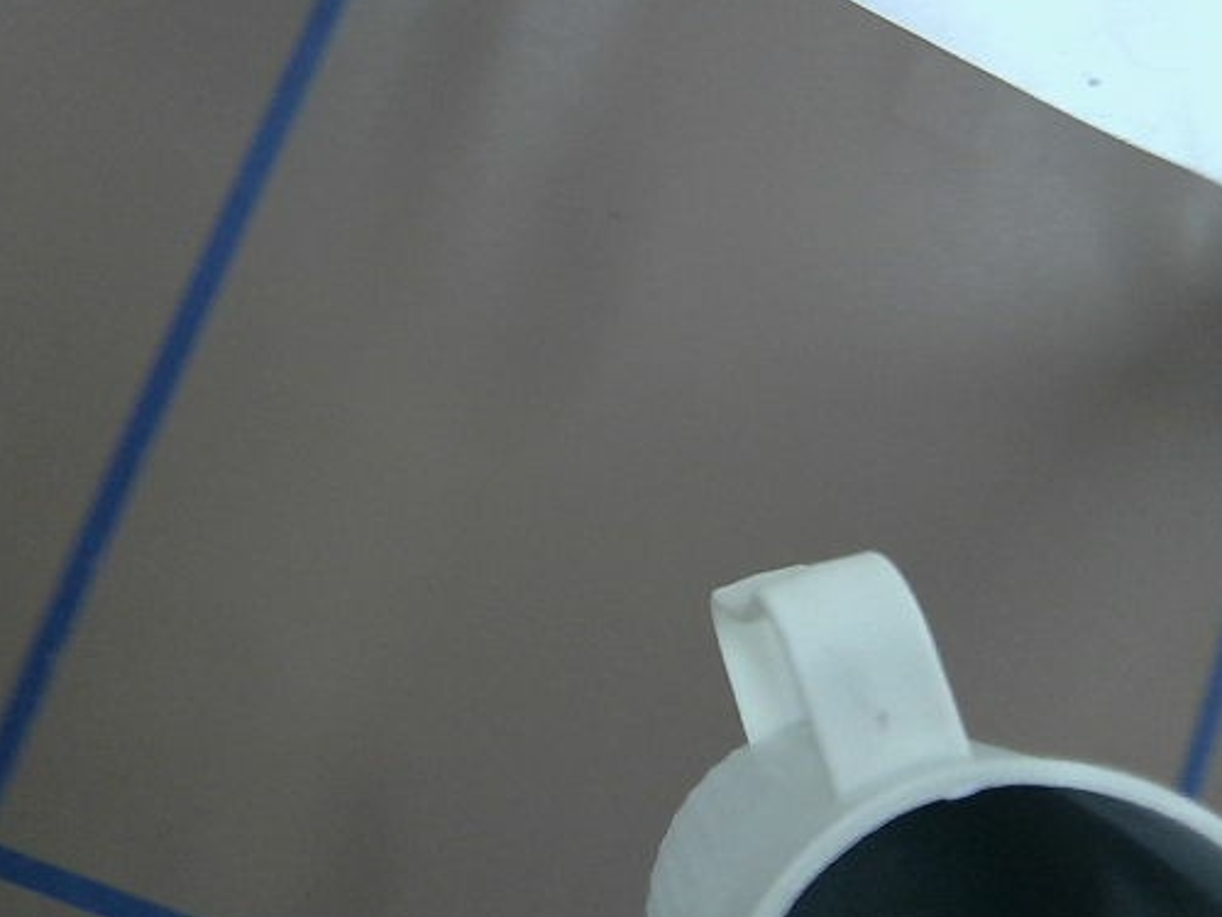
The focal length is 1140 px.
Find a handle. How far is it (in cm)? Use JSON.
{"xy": [829, 649], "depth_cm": 15.7}
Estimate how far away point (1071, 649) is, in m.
0.425
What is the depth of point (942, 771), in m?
0.153
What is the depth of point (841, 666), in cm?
15.6
